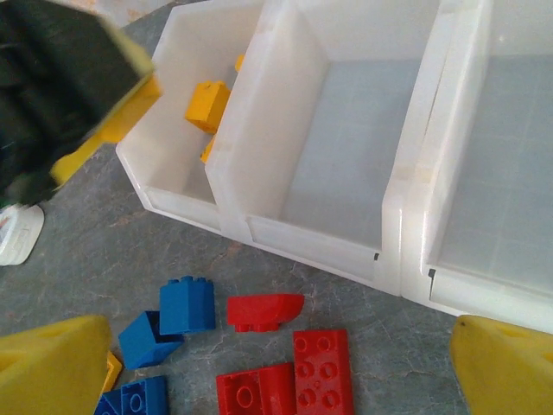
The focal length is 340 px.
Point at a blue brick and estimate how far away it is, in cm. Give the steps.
Position in the image: (143, 397)
Endpoints: (121, 398), (166, 395)
Size in pixels = √((166 − 121)² + (398 − 395)²) = 45 px
Physical size ≈ 3.9 cm
Depth = focal length × physical size ÷ size in pixels = 340 × 3.9 ÷ 45 = 29.5 cm
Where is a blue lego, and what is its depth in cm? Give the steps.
Position in the image: (187, 300)
Endpoints: (187, 276), (187, 333)
Size in pixels = 333 − 276 = 57 px
Physical size ≈ 4.4 cm
Depth = focal length × physical size ÷ size in pixels = 340 × 4.4 ÷ 57 = 26.2 cm
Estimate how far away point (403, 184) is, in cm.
15.5
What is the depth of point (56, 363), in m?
0.071
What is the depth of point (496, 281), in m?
0.192
